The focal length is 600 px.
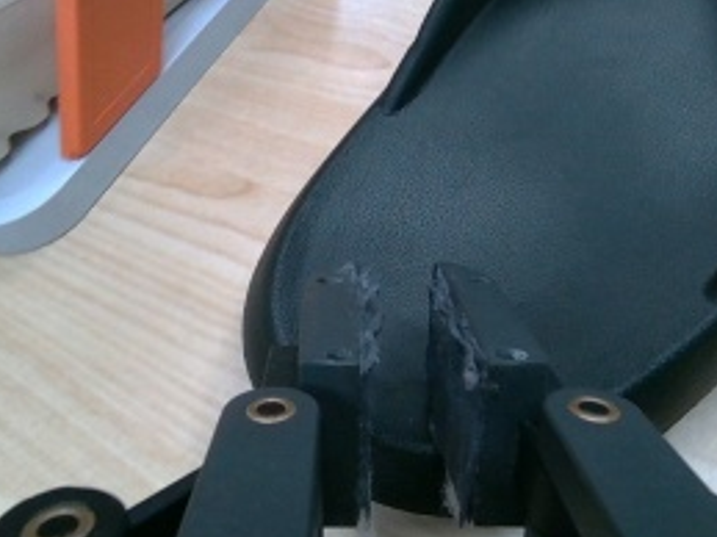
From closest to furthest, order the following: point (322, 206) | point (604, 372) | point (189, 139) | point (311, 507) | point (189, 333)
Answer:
point (311, 507) → point (604, 372) → point (322, 206) → point (189, 333) → point (189, 139)

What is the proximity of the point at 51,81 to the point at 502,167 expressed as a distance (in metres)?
0.13

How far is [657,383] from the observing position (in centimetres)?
9.0

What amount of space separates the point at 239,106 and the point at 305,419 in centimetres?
13.9

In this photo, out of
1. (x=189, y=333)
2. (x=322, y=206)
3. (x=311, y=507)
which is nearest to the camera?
(x=311, y=507)

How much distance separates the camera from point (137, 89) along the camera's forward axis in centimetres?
17.0

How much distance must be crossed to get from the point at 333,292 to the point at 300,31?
138 mm

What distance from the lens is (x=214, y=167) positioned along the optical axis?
172 millimetres

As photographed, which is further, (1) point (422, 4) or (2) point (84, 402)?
(1) point (422, 4)

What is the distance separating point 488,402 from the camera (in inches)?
2.85

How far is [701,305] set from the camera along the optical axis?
9.3cm

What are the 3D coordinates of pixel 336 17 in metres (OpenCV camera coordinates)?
(-0.007, -0.083, 0.200)

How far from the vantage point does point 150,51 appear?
0.17 m

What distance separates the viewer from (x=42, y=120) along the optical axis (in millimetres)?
171

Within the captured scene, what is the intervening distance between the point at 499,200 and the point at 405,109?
0.04 m

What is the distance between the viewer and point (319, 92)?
0.600ft

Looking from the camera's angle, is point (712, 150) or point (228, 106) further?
point (228, 106)

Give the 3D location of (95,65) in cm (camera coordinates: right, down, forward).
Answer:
(-6.8, -5.2, 15.5)

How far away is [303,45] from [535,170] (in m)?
0.11

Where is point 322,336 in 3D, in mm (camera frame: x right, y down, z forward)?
(-5, 9, 78)

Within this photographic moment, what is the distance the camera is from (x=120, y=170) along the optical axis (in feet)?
0.57

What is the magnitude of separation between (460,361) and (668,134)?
0.07 m
